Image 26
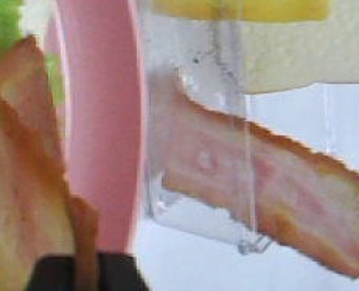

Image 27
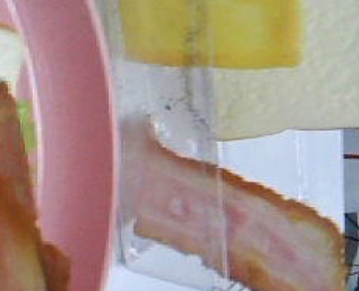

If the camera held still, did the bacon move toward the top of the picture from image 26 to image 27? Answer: no
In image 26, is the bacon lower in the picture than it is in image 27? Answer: no
